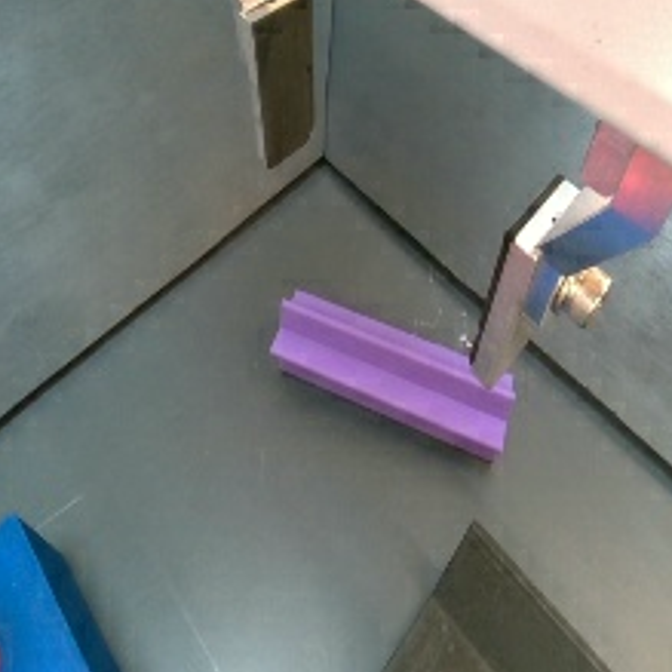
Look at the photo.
Q1. Quick one: the point at [345, 237] or the point at [599, 10], which is farther out from the camera? Answer in a sentence.
A1. The point at [345, 237] sits farther back.

Q2. how far apart the point at [216, 618] and the point at [345, 237]
Answer in a sentence.
A2. They're about 23.1 cm apart.

Q3. Estimate the camera's range to the point at [13, 296]. Answer in a sentence.
A3. The depth is 31.6 cm.

Q4. Relative to the camera, is the point at [563, 4] nearer than the point at [59, 621]?
A4. Yes

Q5. I want to know how far the point at [599, 10] is from the point at [216, 526]. Tell me briefly.
A5. Estimated: 27.6 cm.

Q6. From this vantage point, how far off is the point at [216, 618]? Tell me briefly.
A6. Depth: 26.5 cm.

Q7. I'd like the distance from the camera to the point at [216, 526]. Tell me briefly.
A7. 28.8 cm from the camera.

